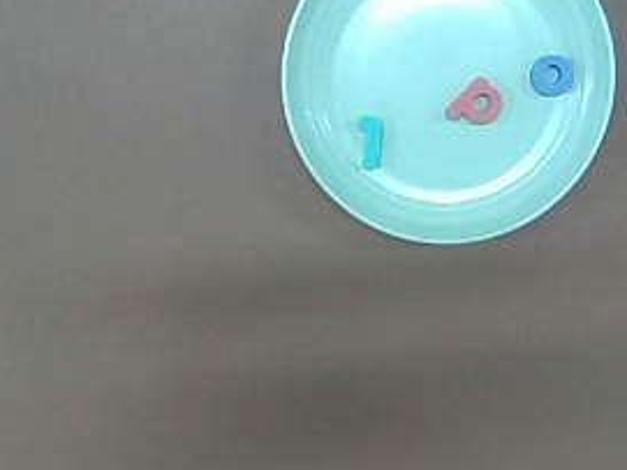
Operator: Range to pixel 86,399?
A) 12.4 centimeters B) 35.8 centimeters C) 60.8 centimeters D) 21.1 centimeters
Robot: C)
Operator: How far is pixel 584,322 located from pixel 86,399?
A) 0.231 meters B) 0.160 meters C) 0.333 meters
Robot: C)
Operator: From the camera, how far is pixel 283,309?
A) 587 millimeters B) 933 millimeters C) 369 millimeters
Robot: A)
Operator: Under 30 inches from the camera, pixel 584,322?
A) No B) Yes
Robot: B)
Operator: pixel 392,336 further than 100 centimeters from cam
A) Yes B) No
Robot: B)
